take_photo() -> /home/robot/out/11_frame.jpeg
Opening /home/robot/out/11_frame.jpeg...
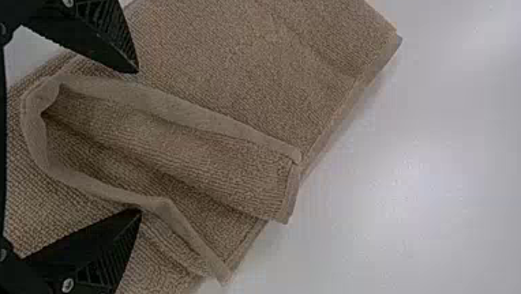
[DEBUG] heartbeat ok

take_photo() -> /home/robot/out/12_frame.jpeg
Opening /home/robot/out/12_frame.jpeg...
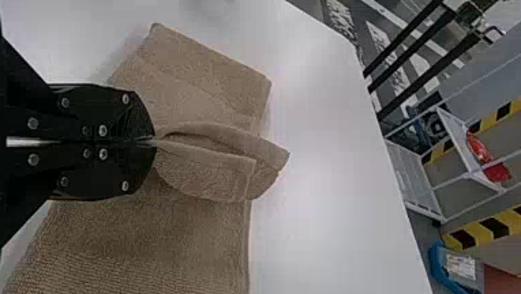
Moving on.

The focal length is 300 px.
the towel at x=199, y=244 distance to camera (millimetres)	252
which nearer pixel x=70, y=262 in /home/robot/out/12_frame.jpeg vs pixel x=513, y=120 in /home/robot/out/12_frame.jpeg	pixel x=70, y=262 in /home/robot/out/12_frame.jpeg
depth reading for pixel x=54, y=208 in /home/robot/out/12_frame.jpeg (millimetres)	212
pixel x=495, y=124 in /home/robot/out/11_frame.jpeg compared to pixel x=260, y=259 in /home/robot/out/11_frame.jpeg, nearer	pixel x=260, y=259 in /home/robot/out/11_frame.jpeg
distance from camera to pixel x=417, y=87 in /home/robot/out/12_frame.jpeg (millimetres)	2015
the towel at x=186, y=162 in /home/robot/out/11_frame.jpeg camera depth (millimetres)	189
